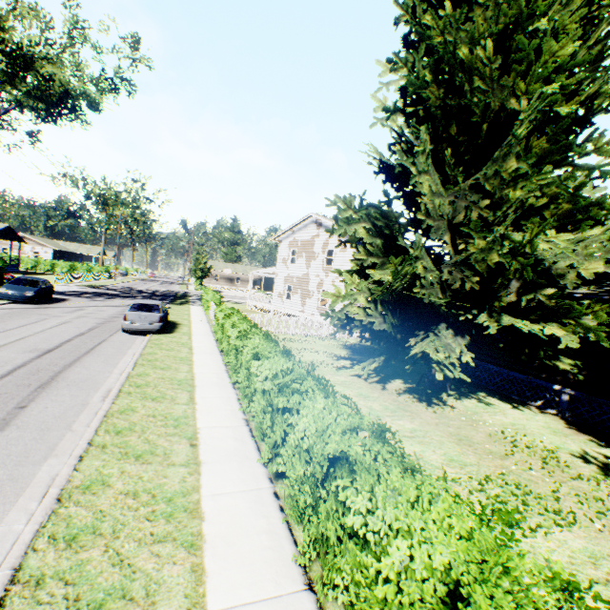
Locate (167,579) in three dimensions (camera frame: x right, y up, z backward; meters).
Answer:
(-1.53, -3.06, -3.39)

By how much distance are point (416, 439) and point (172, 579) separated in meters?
6.23

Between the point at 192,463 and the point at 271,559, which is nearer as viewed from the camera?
the point at 271,559

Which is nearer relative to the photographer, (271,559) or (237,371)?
(271,559)

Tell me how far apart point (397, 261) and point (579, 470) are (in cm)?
676

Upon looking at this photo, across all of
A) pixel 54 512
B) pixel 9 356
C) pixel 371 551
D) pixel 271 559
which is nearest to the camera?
pixel 371 551

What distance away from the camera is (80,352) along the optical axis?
11461 millimetres

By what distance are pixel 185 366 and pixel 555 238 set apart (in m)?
11.9

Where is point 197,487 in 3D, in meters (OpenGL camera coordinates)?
(-1.73, -2.94, -4.91)

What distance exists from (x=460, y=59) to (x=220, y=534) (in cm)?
1614

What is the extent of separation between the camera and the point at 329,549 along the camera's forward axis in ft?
11.1

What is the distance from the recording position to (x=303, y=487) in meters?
4.30

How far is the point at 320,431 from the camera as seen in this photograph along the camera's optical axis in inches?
153

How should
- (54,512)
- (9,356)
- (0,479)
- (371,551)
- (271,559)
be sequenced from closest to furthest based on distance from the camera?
1. (371,551)
2. (271,559)
3. (54,512)
4. (0,479)
5. (9,356)

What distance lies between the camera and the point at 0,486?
4555 millimetres

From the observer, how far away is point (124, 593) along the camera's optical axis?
3.20m

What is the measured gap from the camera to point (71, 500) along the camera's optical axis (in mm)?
4316

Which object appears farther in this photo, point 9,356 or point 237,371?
point 9,356

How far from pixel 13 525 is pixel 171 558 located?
2.19m

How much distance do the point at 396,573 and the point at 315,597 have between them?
172cm

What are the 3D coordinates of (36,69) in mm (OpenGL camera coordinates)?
(-17305, 15215, -19672)

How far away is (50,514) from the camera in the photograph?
4051 millimetres

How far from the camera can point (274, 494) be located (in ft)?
16.4
